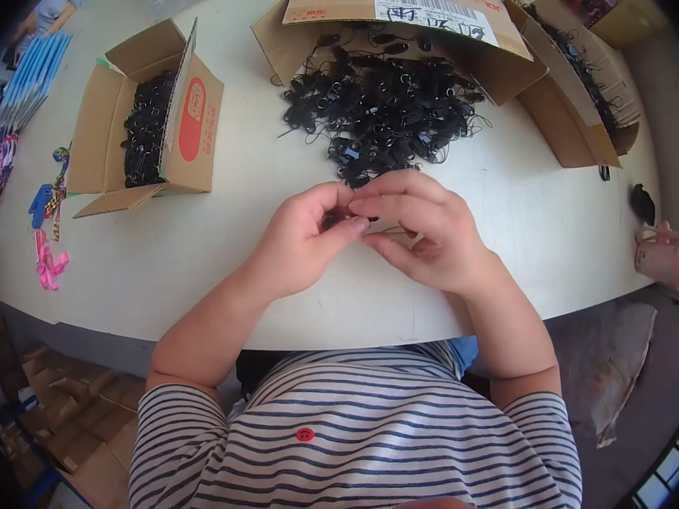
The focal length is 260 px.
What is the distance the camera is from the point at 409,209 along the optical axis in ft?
0.54

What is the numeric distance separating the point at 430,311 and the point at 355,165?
0.598 feet

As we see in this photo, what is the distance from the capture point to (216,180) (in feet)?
0.89

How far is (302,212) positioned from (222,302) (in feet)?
0.34

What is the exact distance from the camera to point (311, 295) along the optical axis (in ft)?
0.95

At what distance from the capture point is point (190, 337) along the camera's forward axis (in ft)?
0.75

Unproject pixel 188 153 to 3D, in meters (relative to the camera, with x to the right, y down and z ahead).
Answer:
(-0.147, -0.098, 0.210)

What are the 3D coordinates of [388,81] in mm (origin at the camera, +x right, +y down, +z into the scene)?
(50, -183, 229)

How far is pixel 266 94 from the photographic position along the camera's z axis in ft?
0.85

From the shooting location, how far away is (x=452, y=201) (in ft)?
0.56

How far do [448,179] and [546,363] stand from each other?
0.835 ft

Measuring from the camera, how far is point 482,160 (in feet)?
0.85

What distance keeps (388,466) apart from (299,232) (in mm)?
202

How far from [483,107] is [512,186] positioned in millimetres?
104

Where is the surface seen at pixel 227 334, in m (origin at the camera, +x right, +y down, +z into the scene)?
(-0.106, 0.075, 0.223)

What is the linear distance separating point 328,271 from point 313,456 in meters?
0.19

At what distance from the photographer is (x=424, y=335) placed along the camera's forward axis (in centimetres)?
28.9

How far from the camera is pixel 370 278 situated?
0.28m
